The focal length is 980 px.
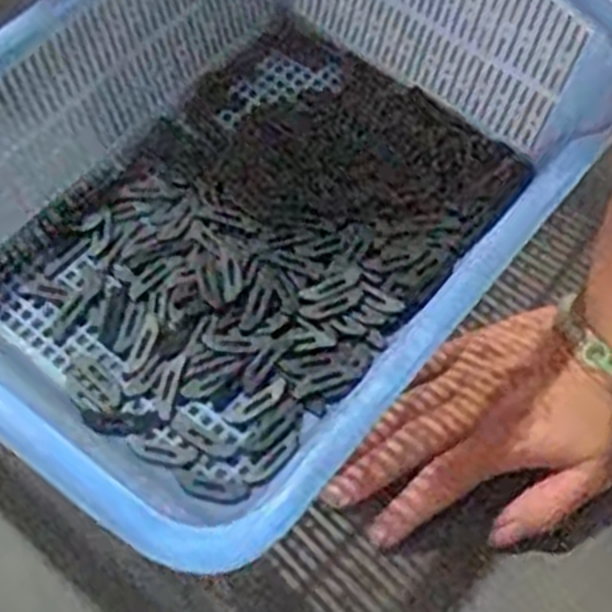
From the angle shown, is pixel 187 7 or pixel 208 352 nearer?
pixel 208 352

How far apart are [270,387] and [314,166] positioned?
140 mm

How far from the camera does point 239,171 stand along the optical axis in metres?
0.55

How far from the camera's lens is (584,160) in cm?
44.1

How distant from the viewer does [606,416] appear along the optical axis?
0.46 meters

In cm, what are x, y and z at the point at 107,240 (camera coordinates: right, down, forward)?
(-10.7, -3.5, 52.7)

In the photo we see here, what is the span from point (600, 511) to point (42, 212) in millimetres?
324

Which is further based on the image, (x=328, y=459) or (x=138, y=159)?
(x=138, y=159)

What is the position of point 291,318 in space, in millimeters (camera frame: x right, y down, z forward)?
(-7, 6, 505)

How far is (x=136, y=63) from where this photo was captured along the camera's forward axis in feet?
1.77

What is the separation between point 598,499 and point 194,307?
0.22m

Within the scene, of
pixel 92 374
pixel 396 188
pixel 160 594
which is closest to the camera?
pixel 160 594

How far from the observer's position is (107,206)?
536 millimetres

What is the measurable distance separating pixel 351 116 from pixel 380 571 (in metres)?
0.26

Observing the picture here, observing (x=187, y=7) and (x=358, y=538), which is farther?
(x=187, y=7)

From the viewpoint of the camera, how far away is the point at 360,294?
51.2 centimetres

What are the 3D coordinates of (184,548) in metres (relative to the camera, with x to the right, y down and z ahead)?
(-0.044, 0.087, 0.356)

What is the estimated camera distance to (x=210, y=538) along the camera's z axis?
0.36 meters

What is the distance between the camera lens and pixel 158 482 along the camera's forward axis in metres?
0.46

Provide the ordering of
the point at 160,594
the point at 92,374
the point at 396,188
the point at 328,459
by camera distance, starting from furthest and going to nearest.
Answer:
the point at 396,188, the point at 92,374, the point at 160,594, the point at 328,459

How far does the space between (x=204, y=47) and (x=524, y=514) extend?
1.037 feet

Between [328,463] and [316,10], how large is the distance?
326 mm

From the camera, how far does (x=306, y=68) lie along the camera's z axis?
592mm
